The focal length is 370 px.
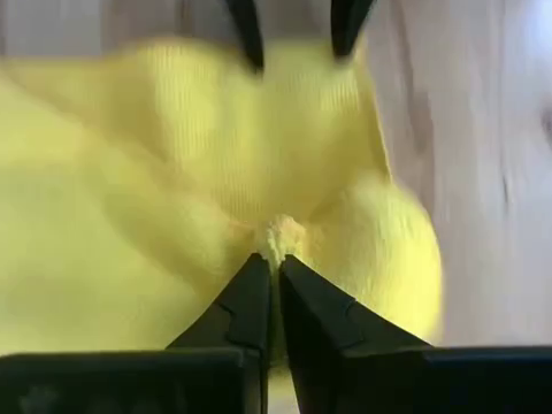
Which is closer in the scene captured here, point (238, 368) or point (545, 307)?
point (238, 368)

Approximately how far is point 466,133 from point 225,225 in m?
0.131

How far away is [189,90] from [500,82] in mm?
159

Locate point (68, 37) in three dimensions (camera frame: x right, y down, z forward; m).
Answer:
(-0.099, -0.081, 0.169)

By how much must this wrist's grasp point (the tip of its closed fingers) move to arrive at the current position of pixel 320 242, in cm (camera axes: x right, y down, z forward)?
(1.4, -0.6, 2.3)

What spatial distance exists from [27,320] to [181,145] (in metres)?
0.103

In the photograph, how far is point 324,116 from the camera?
0.603 feet

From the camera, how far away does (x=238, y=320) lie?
0.066 meters

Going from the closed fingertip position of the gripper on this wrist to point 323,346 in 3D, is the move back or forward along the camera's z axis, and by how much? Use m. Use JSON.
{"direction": "back", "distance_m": 0.042}

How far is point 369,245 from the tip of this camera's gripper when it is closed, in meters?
0.036

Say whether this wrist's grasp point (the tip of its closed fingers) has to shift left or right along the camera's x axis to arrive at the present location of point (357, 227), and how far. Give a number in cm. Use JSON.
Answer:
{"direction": "right", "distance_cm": 2.6}

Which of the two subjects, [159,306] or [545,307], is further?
[545,307]

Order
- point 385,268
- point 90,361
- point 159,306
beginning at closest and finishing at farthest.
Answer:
1. point 90,361
2. point 385,268
3. point 159,306

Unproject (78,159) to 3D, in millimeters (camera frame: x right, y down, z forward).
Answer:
(-89, -22, 161)

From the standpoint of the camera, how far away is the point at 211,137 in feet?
0.572

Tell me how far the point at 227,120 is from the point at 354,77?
6.7 centimetres

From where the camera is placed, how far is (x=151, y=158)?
168mm

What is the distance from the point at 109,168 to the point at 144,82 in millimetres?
43

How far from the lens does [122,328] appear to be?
0.518 ft

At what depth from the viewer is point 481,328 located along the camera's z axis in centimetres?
19.2

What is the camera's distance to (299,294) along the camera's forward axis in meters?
0.080

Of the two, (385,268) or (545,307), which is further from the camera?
(545,307)

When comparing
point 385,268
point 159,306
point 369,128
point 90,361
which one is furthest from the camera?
point 369,128

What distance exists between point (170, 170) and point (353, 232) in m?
0.087

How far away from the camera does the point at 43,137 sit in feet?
0.526

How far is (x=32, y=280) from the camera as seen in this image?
15.6 cm

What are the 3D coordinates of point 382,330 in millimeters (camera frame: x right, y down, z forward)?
(18, 21, 66)
